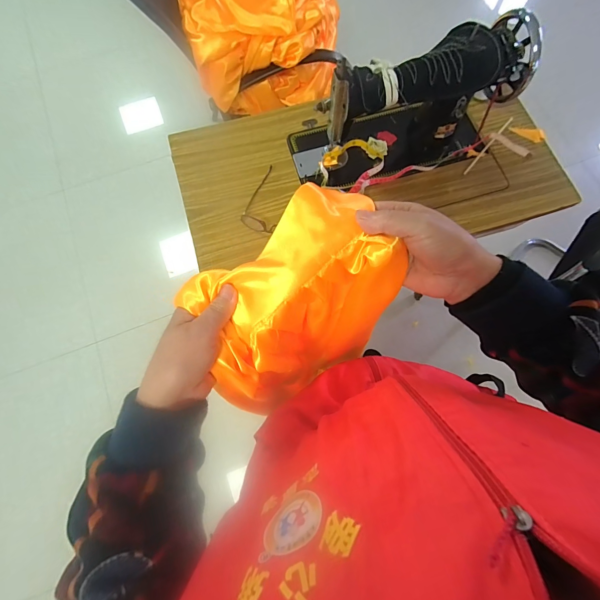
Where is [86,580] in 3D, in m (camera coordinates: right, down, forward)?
(-0.150, 0.197, 0.228)

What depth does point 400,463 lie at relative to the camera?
0.599ft

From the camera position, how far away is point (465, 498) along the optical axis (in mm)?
144

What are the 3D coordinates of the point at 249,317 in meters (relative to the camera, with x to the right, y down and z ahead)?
(-0.045, 0.015, 0.291)

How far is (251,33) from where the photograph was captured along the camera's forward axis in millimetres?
879

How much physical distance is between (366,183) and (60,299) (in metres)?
1.344

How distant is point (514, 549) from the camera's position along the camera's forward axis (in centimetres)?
11.8

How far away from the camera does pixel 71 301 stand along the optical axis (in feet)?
4.396

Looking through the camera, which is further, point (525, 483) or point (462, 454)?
point (462, 454)

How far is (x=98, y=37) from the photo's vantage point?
1744 millimetres

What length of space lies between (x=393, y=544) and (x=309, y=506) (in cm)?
5.6

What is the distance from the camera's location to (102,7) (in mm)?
1790

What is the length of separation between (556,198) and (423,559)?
2.580ft

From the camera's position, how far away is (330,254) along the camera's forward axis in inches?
11.01

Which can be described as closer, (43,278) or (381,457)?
(381,457)

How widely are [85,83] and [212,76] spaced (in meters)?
1.291

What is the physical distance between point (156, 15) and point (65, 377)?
4.151 ft

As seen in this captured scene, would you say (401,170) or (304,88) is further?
(304,88)

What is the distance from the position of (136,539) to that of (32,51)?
2.497 meters

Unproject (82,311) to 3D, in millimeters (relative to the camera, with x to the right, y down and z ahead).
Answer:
(-893, 47, 1325)

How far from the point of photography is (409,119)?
2.344 ft

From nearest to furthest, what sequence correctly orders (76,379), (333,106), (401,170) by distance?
1. (333,106)
2. (401,170)
3. (76,379)

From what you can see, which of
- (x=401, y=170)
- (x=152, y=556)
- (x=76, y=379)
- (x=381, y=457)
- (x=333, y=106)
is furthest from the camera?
(x=76, y=379)
